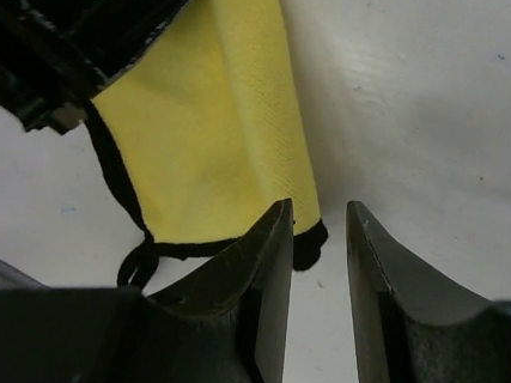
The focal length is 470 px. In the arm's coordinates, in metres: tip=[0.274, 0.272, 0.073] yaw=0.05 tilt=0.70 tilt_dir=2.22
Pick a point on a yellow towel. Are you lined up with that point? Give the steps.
Yellow towel: pixel (202, 117)
Where the gripper would land if it went straight down: (383, 154)
Offset right in the picture ≈ -0.081 m
Offset up in the picture ≈ 0.012 m
Picture right, in the arm's axes = (cos(yaw), sin(yaw)) = (cos(0.05), sin(0.05)) = (0.999, 0.050)
Picture up, in the arm's axes = (-sin(yaw), cos(yaw)) = (-0.050, 0.999)
Move = offset right · picture right + offset up · picture up = -0.081 · (0.999, 0.050) + 0.012 · (-0.050, 0.999) = (-0.082, 0.008) m
Goal = tip + move = (0.274, 0.272) + (-0.082, 0.008) = (0.192, 0.280) m
Distance to move = √((-0.082)² + 0.008²) = 0.082 m
Lined up (within 0.02 m)? 0.082 ≥ 0.02, so no
